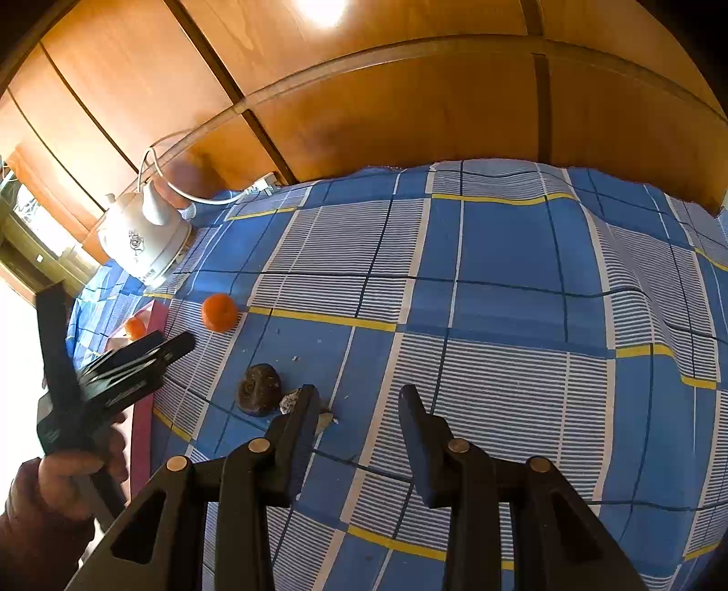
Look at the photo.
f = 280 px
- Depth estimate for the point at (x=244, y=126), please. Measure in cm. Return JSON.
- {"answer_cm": 32.4}
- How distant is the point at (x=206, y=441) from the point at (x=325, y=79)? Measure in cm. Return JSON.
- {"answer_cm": 41.9}
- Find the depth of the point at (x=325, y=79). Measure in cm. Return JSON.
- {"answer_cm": 24.5}
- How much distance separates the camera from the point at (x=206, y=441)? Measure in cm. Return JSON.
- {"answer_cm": 22.0}
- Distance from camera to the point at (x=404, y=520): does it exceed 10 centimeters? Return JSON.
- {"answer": true}
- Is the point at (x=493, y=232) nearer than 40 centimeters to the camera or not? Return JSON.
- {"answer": true}
